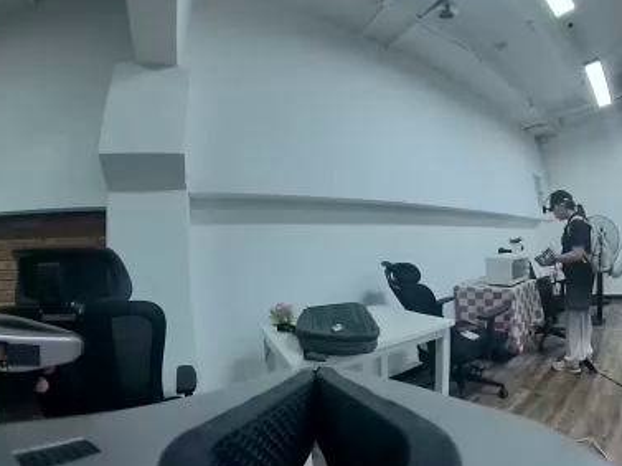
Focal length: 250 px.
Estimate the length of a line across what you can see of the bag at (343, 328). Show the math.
Physical span ≈ 31.6 cm
Edge pixels: (296, 328), (378, 328)
Span in pixels = 378 - 296 = 82 px
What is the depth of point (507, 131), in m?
2.987
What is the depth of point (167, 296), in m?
1.080
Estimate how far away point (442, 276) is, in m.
2.211
